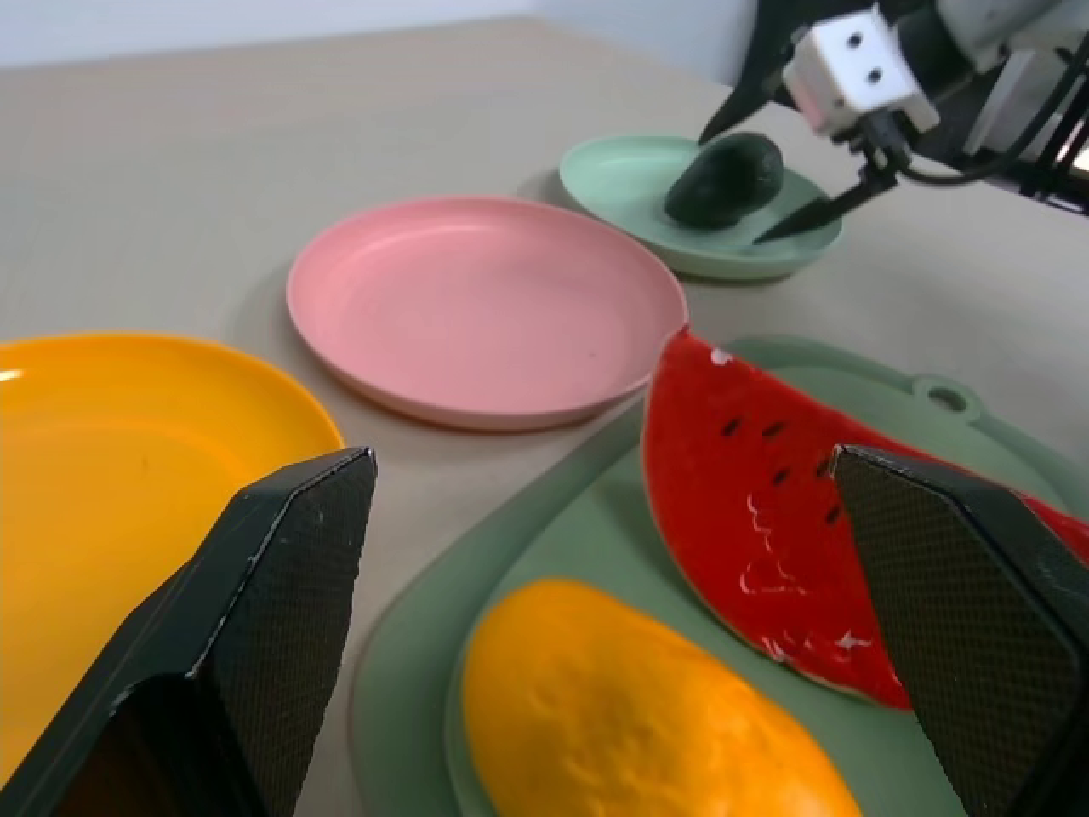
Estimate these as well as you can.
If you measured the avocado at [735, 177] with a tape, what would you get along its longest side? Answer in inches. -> ~3.0 in.
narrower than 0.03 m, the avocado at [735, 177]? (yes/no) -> No.
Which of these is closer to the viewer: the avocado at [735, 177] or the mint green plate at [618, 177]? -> The avocado.
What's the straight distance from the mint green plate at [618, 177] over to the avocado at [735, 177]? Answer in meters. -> ~0.101 m.
